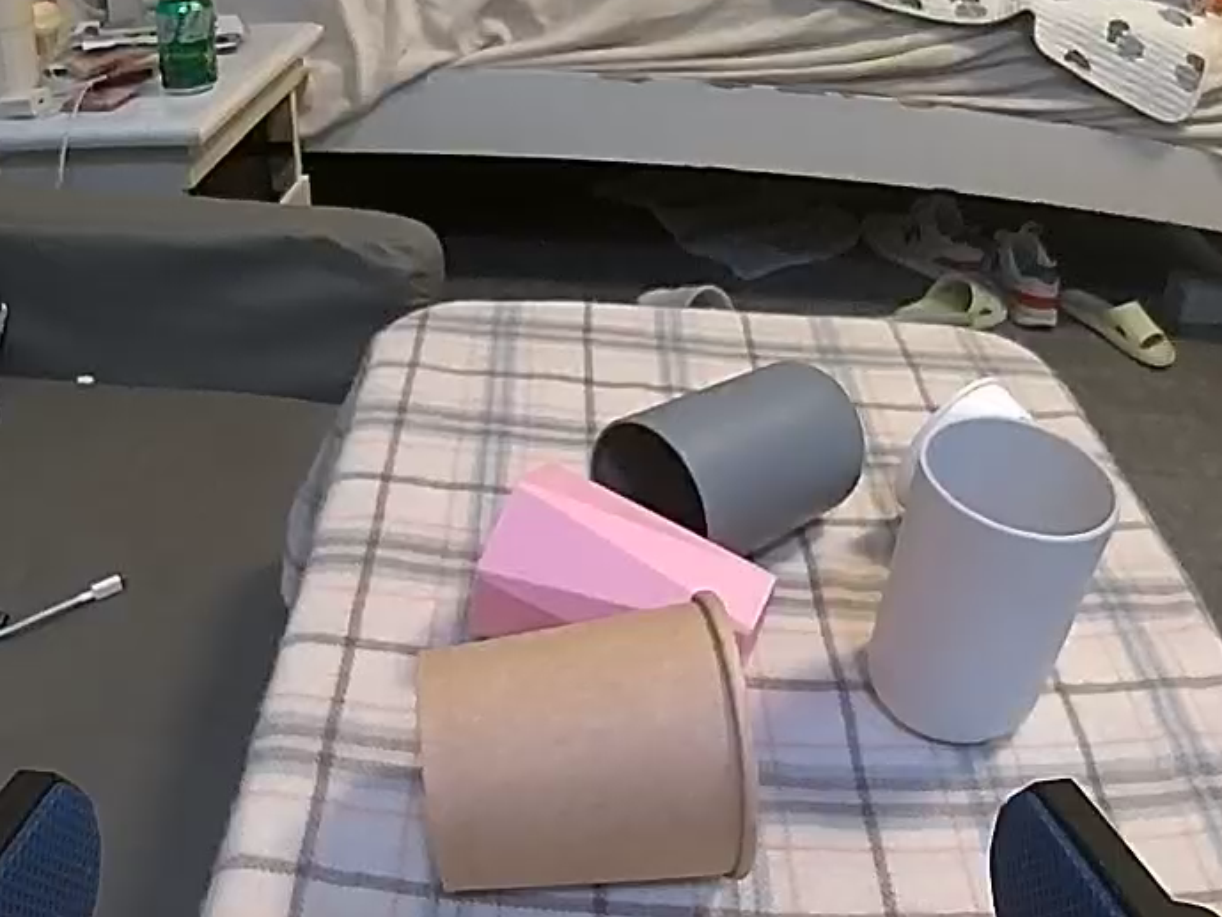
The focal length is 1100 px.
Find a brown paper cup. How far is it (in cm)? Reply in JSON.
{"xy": [586, 752], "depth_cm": 28.4}
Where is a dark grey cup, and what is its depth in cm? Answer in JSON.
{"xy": [754, 456], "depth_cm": 42.3}
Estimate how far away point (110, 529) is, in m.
0.773
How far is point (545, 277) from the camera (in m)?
1.786
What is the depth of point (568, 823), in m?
0.285
